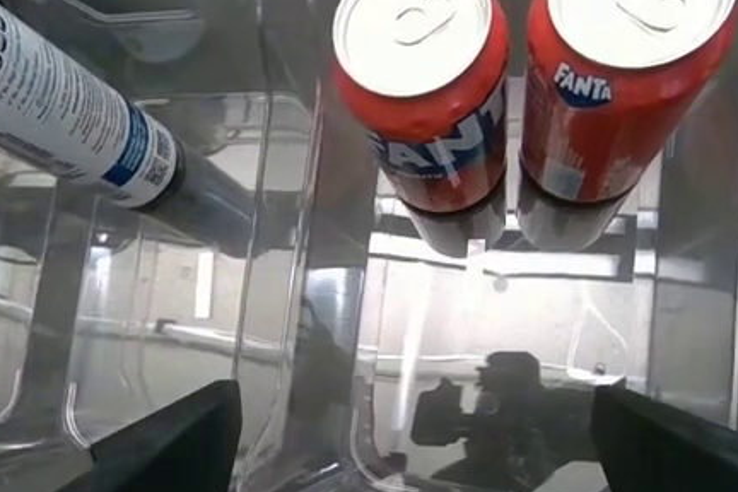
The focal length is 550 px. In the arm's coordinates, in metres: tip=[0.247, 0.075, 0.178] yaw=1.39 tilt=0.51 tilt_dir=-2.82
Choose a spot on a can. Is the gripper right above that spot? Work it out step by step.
Can: pixel (627, 50)
Going straight down, the gripper lands at: (480, 367)
Offset right in the picture ≈ 0.054 m
Offset up in the picture ≈ 0.101 m
Picture right, in the arm's axes = (cos(yaw), sin(yaw)) = (cos(1.39), sin(1.39)) = (0.180, 0.984)
Picture up, in the arm's axes = (-sin(yaw), cos(yaw)) = (-0.984, 0.180)
Move = offset right × picture right + offset up × picture up = 0.054 × (0.180, 0.984) + 0.101 × (-0.984, 0.180) = (-0.090, 0.071) m
Goal = tip + move = (0.247, 0.075) + (-0.090, 0.071) = (0.157, 0.146) m
Distance to move = √((-0.090)² + 0.071²) = 0.115 m
Lined up (within 0.02 m)? 0.115 ≥ 0.02, so no
